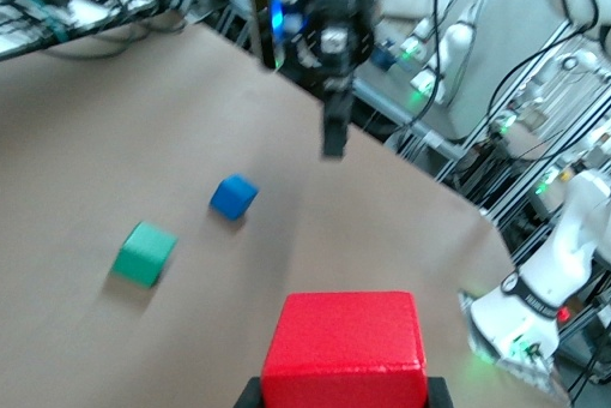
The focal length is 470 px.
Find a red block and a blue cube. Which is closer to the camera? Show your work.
Red block: at (344, 405), depth ≈ 13.7 cm
Blue cube: at (234, 196), depth ≈ 76.0 cm
Depths: 13.7 < 76.0
Closer: red block
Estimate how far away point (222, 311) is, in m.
0.616
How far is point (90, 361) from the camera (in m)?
0.464
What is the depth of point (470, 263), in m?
1.263
